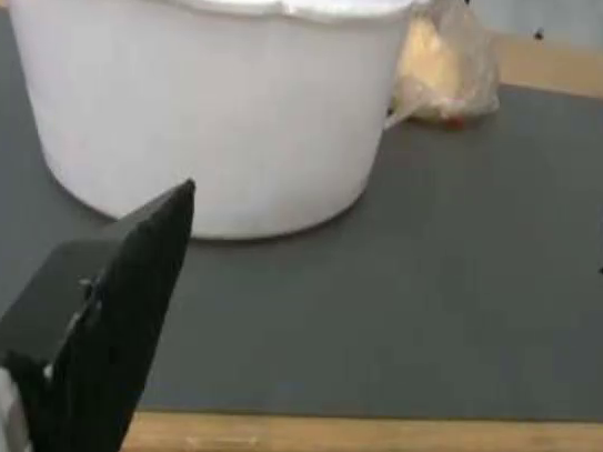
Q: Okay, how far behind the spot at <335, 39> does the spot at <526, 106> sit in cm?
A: 27.4cm
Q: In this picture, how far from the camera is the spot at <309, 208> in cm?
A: 27.1cm
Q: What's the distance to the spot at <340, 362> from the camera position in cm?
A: 21.6cm
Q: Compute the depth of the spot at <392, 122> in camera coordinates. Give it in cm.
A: 38.0cm
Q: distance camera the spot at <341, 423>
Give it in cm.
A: 19.5cm
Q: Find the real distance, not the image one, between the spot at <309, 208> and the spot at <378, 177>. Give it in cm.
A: 8.4cm
